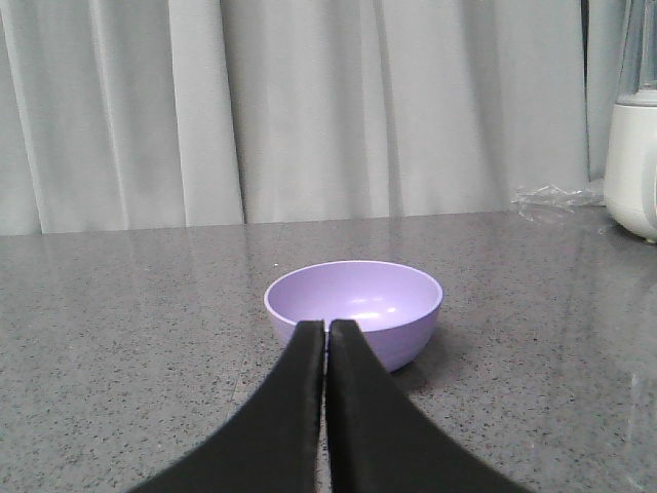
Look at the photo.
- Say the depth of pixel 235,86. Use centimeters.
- ~77.7 centimeters
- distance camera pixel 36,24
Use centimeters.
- ~74.3 centimeters
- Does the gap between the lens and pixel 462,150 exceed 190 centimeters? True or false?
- False
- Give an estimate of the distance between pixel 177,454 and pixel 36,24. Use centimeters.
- ~69.5 centimeters
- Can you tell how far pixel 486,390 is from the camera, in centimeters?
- ~35.4 centimeters
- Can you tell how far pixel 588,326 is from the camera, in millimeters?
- ~437 millimeters
